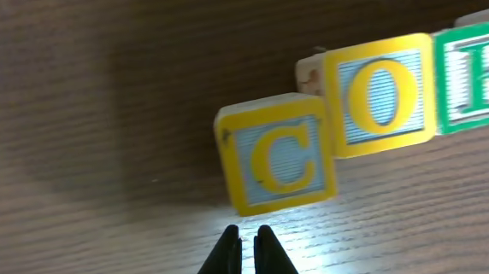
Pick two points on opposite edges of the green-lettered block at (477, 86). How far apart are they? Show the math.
Real size ≈ 2.7 cm
Edges: (475, 25), (479, 126)
Size in the image = √((479 - 475)² + (126 - 25)²) = 101 px
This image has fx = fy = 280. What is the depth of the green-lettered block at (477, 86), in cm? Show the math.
Distance = focal length × real size / size in the image = 280 × 2.7 / 101 = 7.5 cm
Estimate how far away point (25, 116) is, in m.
0.10
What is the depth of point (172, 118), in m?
0.10
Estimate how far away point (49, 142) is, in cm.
10.2
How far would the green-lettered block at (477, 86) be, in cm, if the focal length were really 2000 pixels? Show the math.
Distance = focal length × real size / size in the image = 2000 × 2.7 / 101 = 53.5 cm
